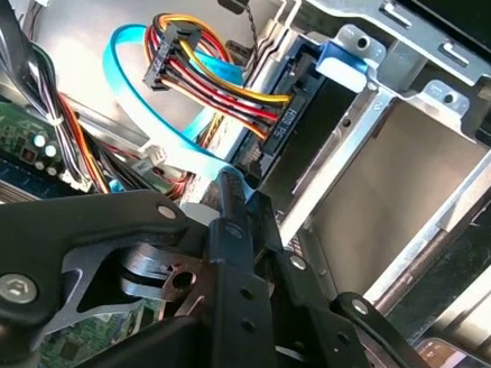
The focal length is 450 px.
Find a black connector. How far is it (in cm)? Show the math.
Pixel: (179, 30)
Endpoints: (149, 86), (190, 24)
Apparent span = √((190 − 149)² + (86 − 24)²) = 74 px
True span ≈ 2.5 cm
Distance = focal length × true span ÷ apparent span = 450 × 2.5 ÷ 74 = 15.2 cm
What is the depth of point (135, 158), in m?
0.284
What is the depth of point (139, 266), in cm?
11.1
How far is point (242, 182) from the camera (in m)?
0.158
